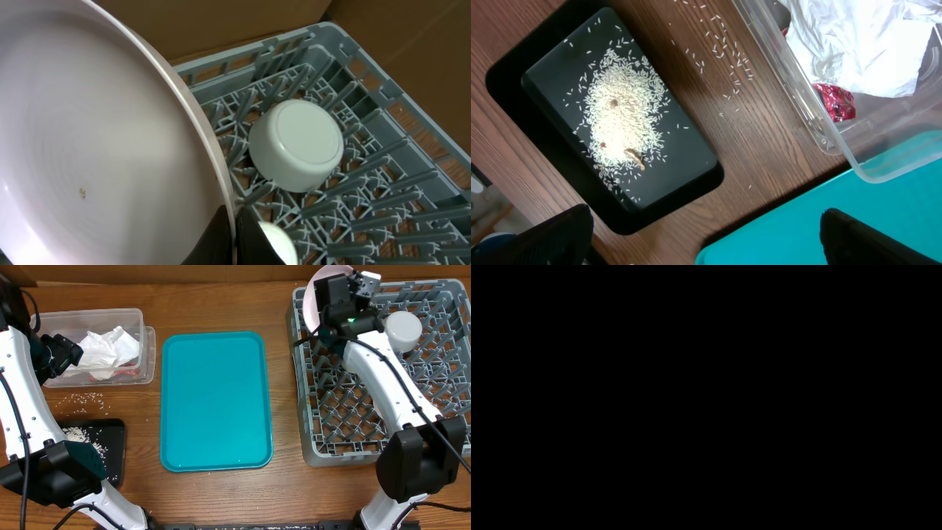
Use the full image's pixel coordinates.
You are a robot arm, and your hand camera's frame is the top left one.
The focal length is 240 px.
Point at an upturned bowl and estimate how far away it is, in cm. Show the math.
Position in the image: (299, 143)
Edges: (261, 115), (329, 174)
Span in the image = √((329 - 261)² + (174 - 115)²) = 90 px
Real span ≈ 10.2 cm
Distance = focal length × real span / span in the image = 240 × 10.2 / 90 = 27.2 cm
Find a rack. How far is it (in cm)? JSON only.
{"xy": [383, 110], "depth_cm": 37.2}
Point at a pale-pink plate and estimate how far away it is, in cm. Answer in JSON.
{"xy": [87, 147], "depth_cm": 12.0}
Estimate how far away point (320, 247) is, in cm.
30.0
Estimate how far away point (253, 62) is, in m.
0.345
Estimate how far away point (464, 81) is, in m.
0.425
